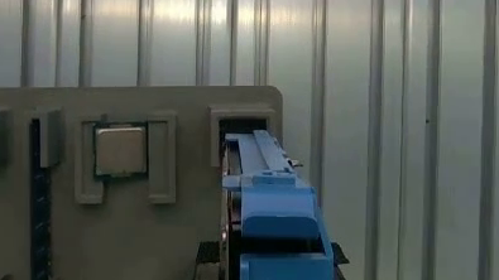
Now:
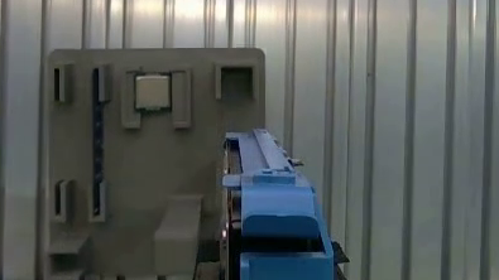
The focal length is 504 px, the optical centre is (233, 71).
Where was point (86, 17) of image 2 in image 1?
[28, 42]
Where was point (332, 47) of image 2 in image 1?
[378, 84]
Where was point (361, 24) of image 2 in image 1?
[419, 51]
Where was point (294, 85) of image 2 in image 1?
[324, 138]
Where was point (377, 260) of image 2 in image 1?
out of view
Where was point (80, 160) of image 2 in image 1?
[16, 249]
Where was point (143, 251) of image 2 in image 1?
out of view
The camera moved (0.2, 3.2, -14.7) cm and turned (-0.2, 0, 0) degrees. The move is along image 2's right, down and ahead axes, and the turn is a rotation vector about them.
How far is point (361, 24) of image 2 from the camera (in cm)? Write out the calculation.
Same point in image 1: (419, 51)
Lens distortion: small
With the camera's turn undone = (419, 51) rotated by (0.2, 0, 0) degrees = (419, 49)
Shift in x = 419 - 361 = 58 px
Pixels from centre = 419 - 233 = 186 px
Depth = (focal length * move right - pixels from centre * move ahead) / shift = (504 * 0.2 - 186 * (-14.7)) / 58 = (100.8 - (-2734.2)) / 58 = 2835 / 58 = 48.9 cm
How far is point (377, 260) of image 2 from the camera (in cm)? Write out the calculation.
Same point in image 1: out of view, so can't triangulate
Depth by eye ≈ 49.2 cm
